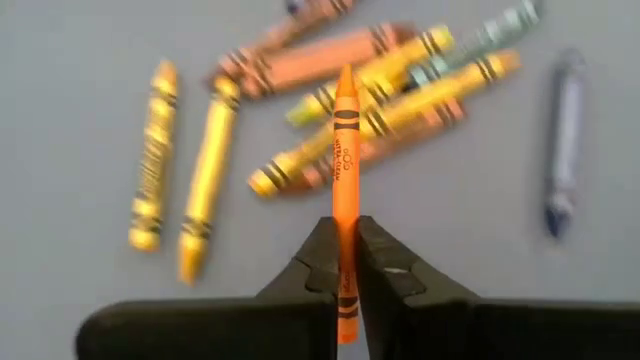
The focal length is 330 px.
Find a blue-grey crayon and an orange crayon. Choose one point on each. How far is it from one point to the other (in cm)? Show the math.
Blue-grey crayon: at (567, 111), depth: about 14.5 cm
Orange crayon: at (347, 104), depth: about 10.6 cm
Difference across the image: about 10.3 cm
Depth difference = 14.5 - 10.6 = 3.9 cm
Distance = sqrt(difference across the image^2 + depth difference^2) = sqrt(10.3^2 + 3.9^2) = 11.0 cm
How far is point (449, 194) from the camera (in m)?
0.140
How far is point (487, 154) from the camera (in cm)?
14.5
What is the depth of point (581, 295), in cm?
12.5
